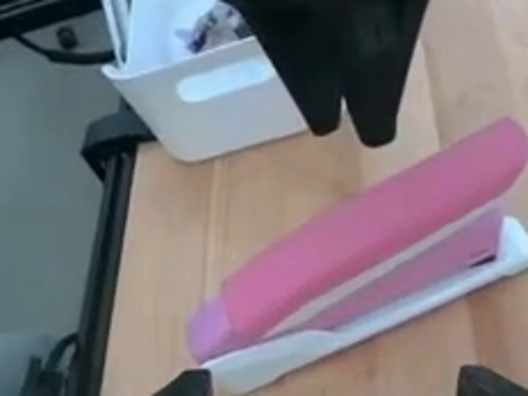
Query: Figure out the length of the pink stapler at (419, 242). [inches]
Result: about 6.0 in
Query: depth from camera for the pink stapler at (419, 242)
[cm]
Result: about 31.8 cm
